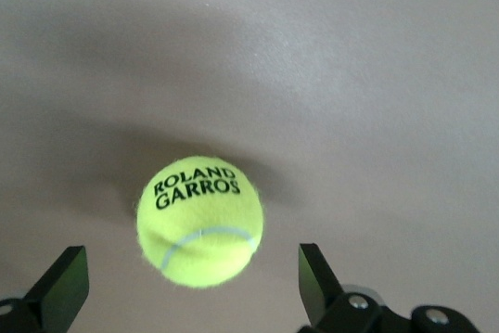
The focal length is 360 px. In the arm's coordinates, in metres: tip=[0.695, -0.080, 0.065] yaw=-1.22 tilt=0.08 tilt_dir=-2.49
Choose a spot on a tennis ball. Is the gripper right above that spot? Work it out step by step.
Tennis ball: at (199, 209)
Going straight down, the gripper lands at: (193, 248)
Error right in the picture ≈ 0.003 m
Error up in the picture ≈ 0.018 m
Picture right, in the arm's axes = (cos(yaw), sin(yaw)) = (cos(-1.22), sin(-1.22)) = (0.344, -0.939)
Picture up, in the arm's axes = (-sin(yaw), cos(yaw)) = (0.939, 0.344)
Move = error right × picture right + error up × picture up = 0.003 × (0.344, -0.939) + 0.018 × (0.939, 0.344) = (0.018, 0.003) m
New position = tip + move = (0.695, -0.080) + (0.018, 0.003) = (0.713, -0.077) m
Length of the move = √(0.018² + 0.003²) = 0.018 m
Lined up (within 0.02 m)? 0.018 < 0.02, so yes
